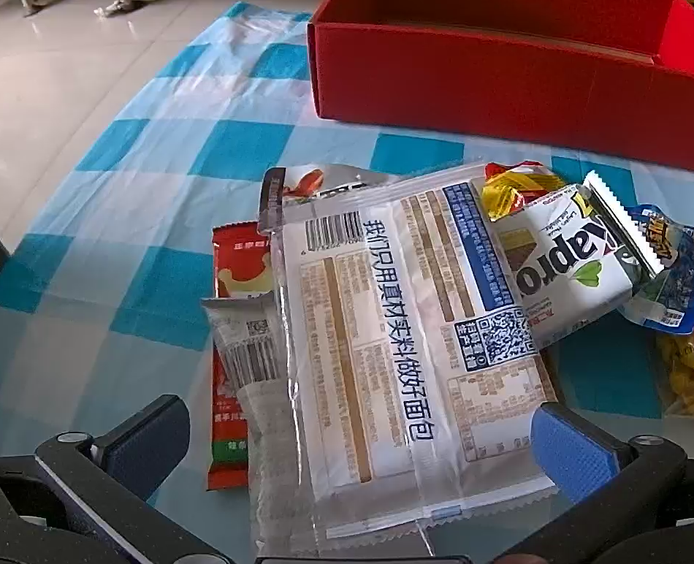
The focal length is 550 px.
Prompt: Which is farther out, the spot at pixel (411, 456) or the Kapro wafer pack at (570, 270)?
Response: The Kapro wafer pack at (570, 270).

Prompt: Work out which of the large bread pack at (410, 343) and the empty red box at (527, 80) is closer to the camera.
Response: The large bread pack.

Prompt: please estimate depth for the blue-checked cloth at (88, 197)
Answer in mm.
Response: Around 321 mm.

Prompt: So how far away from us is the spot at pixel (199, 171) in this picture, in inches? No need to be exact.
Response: Around 13 in.

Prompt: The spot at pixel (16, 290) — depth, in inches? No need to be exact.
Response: Around 11 in.

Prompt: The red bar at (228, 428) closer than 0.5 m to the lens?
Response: Yes.

